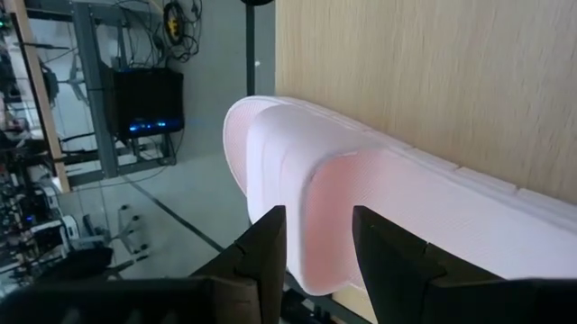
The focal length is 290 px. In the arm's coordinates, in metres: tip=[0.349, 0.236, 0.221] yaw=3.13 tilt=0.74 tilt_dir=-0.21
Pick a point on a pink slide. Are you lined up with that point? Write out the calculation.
Pink slide: pixel (317, 165)
Spot straight below the gripper: (389, 181)
Error right in the picture ~ -0.020 m
Error up in the picture ~ 0.012 m
Picture right, in the arm's axes = (cos(yaw), sin(yaw)) = (cos(3.13), sin(3.13)) = (-1.000, 0.012)
Picture up, in the arm's axes = (-sin(yaw), cos(yaw)) = (-0.012, -1.000)
Move = error right * picture right + error up * picture up = -0.020 * (-1.000, 0.012) + 0.012 * (-0.012, -1.000) = (0.020, -0.012) m
Target = tip + move = (0.349, 0.236) + (0.020, -0.012) = (0.369, 0.224) m
Length of the move = sqrt(0.020**2 + (-0.012)**2) = 0.023 m
Lined up (within 0.02 m)? 0.023 >= 0.02, so no
